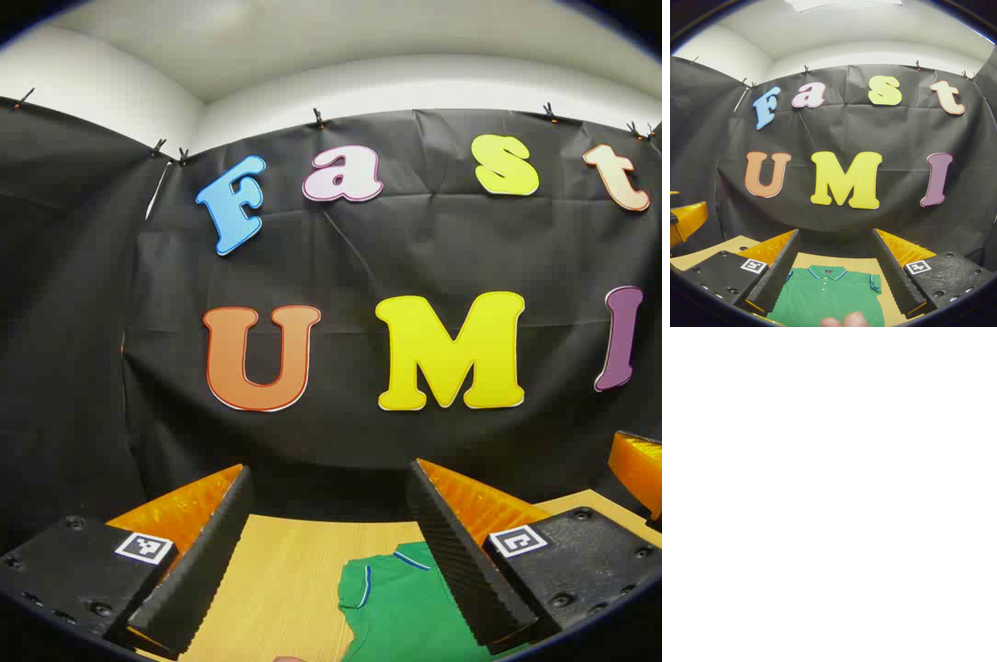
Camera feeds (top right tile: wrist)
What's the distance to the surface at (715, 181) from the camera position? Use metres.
The depth is 0.748 metres.

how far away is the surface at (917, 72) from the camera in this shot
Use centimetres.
About 75.2 centimetres from the camera.

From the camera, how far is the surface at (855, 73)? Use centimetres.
Roughly 84.4 centimetres.

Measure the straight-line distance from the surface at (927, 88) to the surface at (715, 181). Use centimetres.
162.2 centimetres or so.

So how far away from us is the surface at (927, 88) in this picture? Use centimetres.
Around 71.2 centimetres.

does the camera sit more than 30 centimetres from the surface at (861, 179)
yes

